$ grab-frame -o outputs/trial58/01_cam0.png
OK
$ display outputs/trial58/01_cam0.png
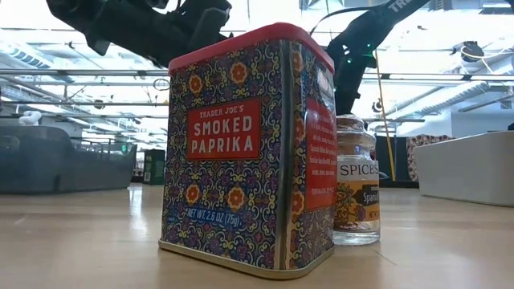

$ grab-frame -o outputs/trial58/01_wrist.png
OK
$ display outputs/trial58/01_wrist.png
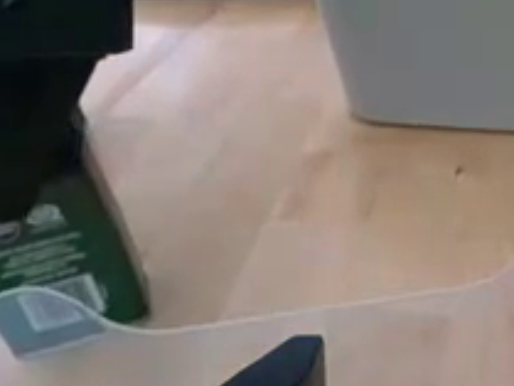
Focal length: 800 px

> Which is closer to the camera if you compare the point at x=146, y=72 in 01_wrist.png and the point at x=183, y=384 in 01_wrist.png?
The point at x=183, y=384 in 01_wrist.png
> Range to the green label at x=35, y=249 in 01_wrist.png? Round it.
30 centimeters
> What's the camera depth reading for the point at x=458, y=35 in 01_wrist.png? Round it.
35 centimeters
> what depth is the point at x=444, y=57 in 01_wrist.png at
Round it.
37 centimeters
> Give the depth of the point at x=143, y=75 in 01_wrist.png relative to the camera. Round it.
51 centimeters
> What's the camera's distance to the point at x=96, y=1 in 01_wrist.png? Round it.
21 centimeters
